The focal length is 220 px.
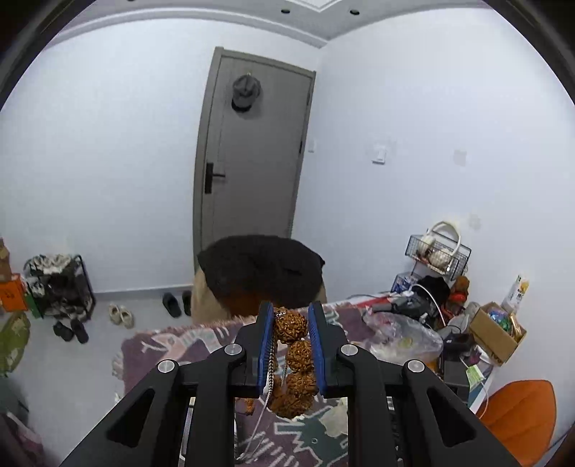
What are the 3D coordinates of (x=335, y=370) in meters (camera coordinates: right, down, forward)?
(0.016, 0.044, 0.071)

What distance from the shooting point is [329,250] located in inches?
61.66

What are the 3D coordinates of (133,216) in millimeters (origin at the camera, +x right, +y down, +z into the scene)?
(-1142, -243, 1320)

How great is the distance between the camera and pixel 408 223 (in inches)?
38.61

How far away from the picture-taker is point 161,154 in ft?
4.11

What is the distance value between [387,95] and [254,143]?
1.02 metres

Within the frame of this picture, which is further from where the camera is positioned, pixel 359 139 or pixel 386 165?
pixel 359 139

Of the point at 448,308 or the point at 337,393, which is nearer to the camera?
the point at 337,393

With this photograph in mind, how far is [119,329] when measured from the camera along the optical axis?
3.941 ft

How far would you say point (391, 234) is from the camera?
3.557 ft

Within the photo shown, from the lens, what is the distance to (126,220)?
1302 mm

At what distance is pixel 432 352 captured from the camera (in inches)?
18.63

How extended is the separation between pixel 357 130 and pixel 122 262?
1.95m

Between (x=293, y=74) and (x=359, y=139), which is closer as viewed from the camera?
(x=359, y=139)

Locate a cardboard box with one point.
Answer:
(494,332)

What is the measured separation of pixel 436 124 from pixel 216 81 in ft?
4.68

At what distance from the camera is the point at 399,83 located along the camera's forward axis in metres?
0.85

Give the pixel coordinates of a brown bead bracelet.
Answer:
(297, 354)

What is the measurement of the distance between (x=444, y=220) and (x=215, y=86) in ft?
5.37

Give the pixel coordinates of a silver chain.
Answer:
(268,395)

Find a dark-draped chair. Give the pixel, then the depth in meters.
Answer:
[261, 268], 0.807 meters
